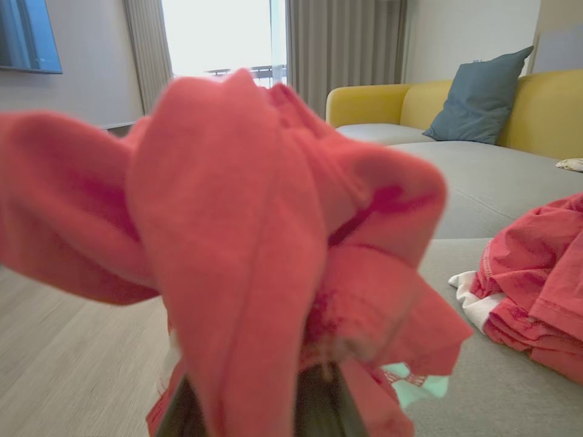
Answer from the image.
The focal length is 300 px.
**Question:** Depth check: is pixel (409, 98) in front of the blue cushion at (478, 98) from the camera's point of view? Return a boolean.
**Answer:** False

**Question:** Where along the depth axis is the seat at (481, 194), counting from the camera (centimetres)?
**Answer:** 83.9 centimetres.

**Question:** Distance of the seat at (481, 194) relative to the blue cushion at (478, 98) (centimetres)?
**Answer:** 94.9 centimetres.

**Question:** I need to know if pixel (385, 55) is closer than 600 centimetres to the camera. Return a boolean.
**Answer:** True

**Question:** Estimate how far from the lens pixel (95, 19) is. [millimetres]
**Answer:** 2432 millimetres.

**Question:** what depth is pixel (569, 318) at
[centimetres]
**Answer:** 23.7 centimetres.

